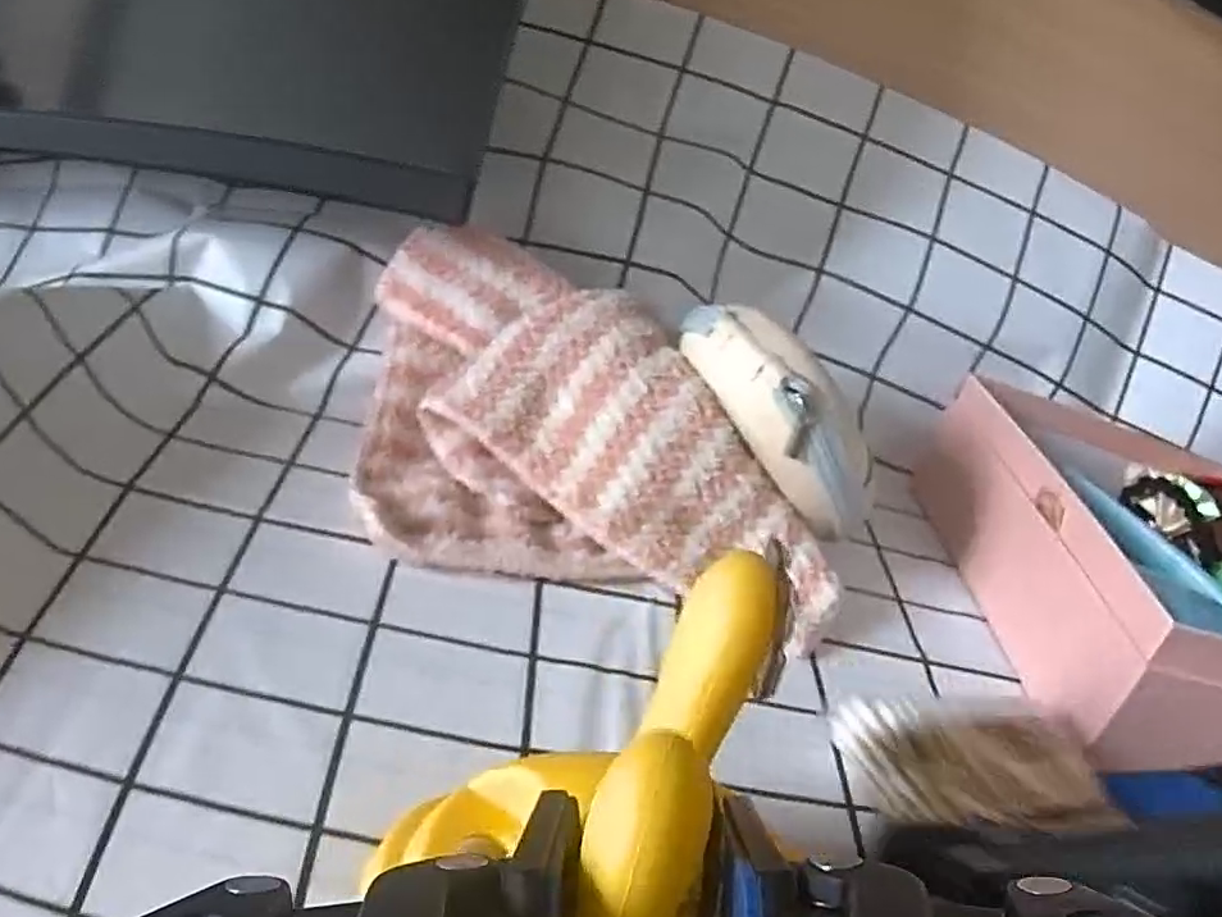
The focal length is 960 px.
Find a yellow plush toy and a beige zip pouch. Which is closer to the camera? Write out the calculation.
Yellow plush toy: at (683, 771), depth ≈ 12.3 cm
Beige zip pouch: at (778, 411), depth ≈ 31.2 cm
Comparison: 12.3 < 31.2
Closer to the camera: yellow plush toy
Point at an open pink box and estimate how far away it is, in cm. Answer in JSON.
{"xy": [1182, 566], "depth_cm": 37.1}
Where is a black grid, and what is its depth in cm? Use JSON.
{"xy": [57, 514], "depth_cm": 25.7}
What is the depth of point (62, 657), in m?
0.220
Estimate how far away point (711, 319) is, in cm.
32.9
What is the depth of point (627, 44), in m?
0.393
